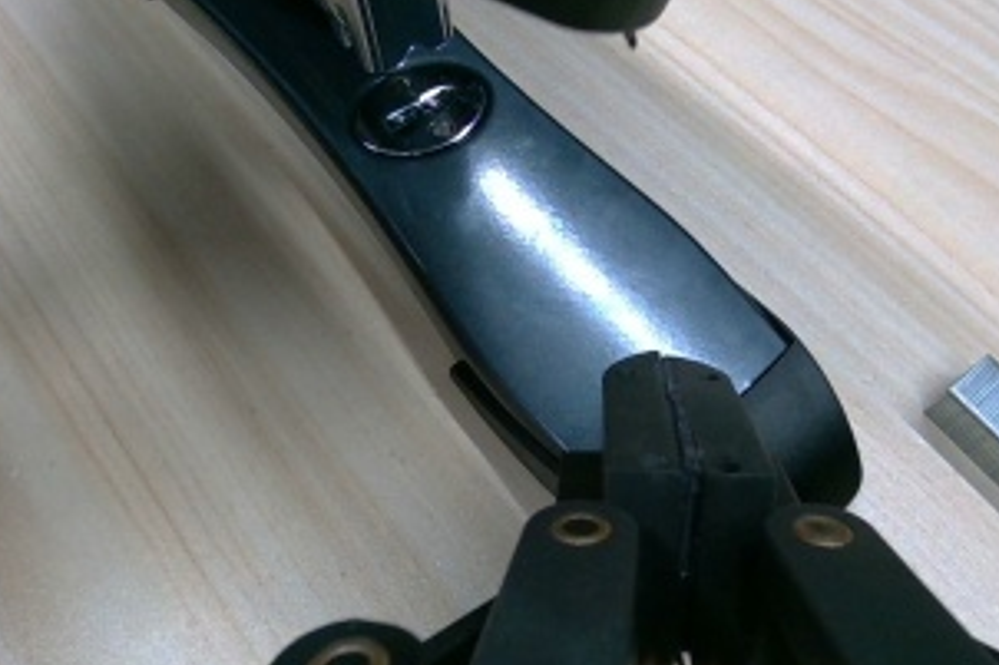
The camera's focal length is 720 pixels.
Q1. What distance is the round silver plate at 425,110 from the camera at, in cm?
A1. About 14.1 cm.

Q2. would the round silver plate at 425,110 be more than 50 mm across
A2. no

